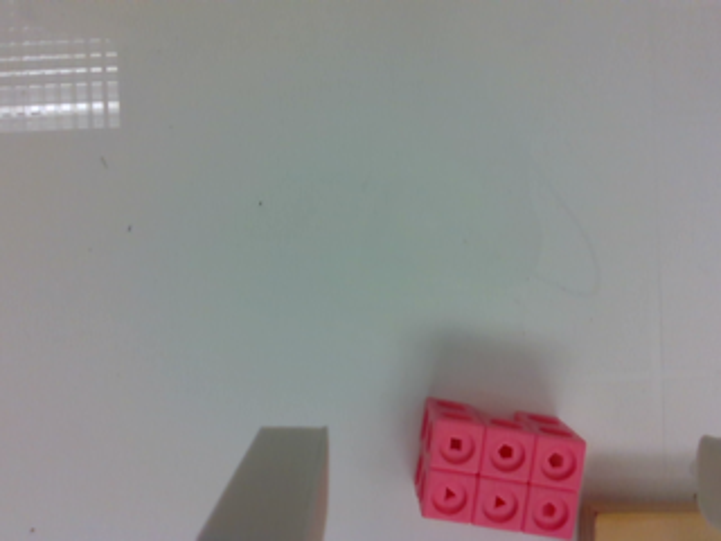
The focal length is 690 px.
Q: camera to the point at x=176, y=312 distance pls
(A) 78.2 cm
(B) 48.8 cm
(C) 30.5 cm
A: C
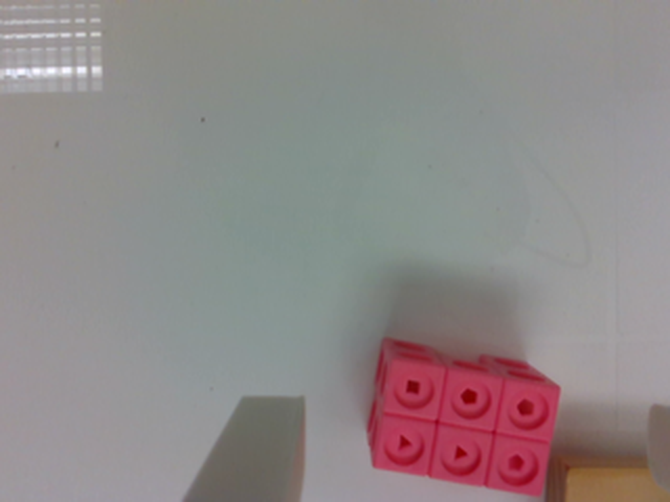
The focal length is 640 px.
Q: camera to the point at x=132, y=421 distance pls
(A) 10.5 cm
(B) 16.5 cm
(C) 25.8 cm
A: C
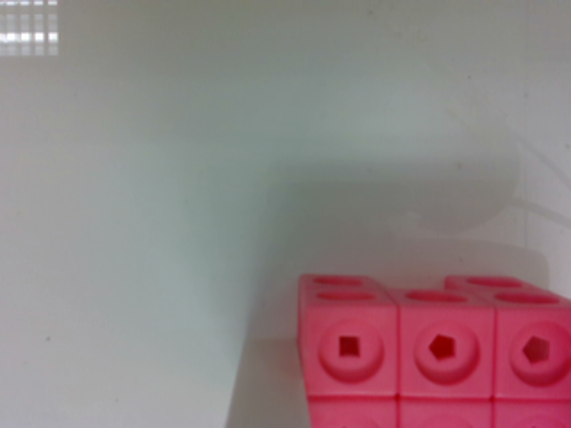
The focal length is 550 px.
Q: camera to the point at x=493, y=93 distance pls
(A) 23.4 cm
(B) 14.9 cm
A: B
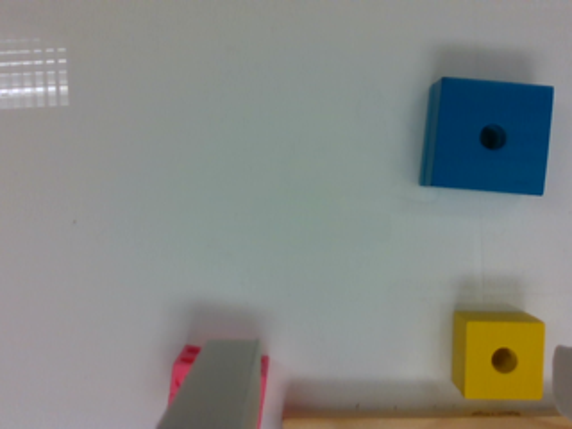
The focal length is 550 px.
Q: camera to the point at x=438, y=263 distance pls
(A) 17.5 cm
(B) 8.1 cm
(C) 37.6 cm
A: C
